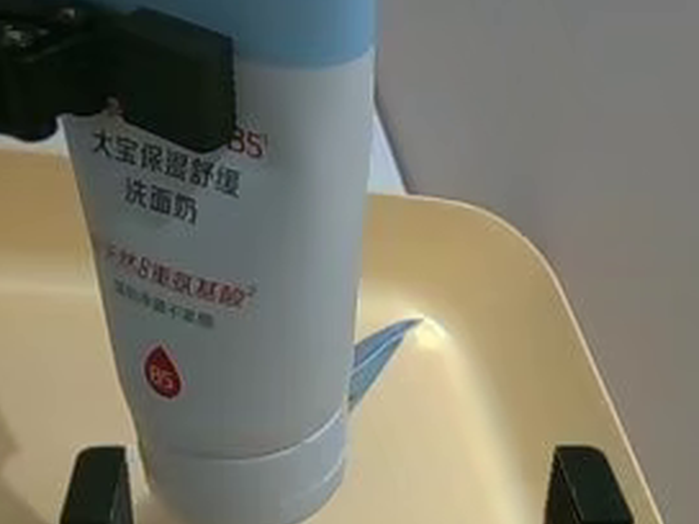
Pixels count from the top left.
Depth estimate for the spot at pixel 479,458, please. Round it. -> Approx. 0.55 m.
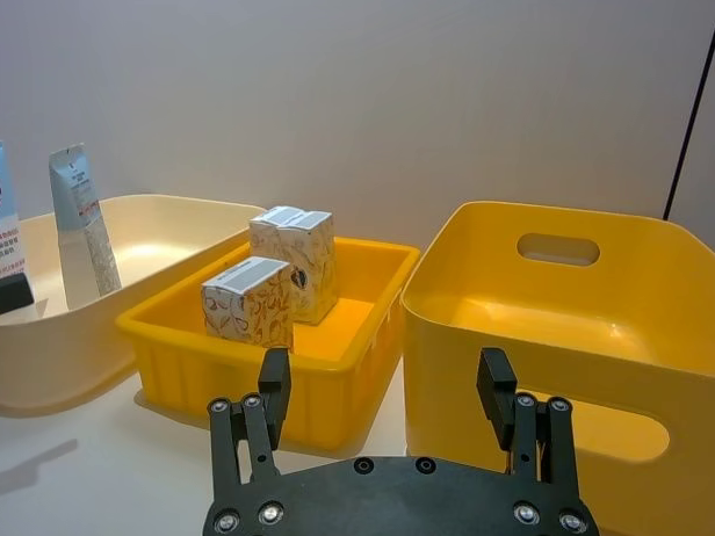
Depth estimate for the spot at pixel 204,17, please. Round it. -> Approx. 0.53 m.
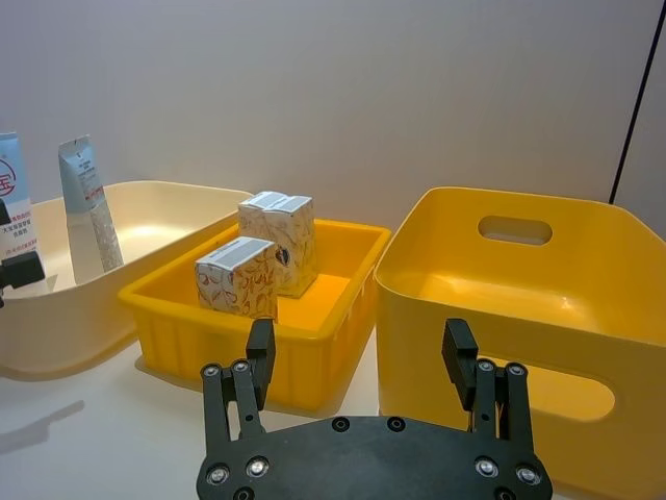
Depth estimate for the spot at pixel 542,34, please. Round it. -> Approx. 0.40 m.
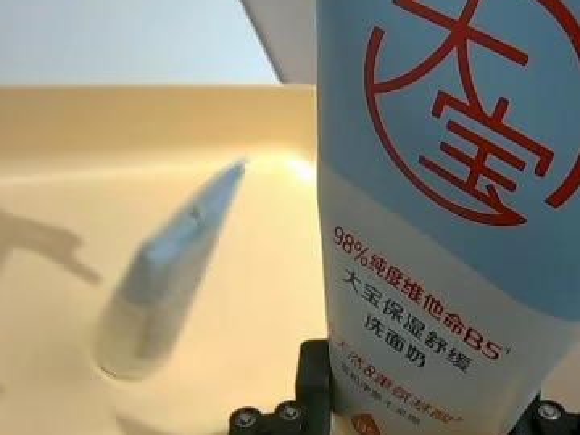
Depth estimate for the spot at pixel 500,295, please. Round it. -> Approx. 0.10 m.
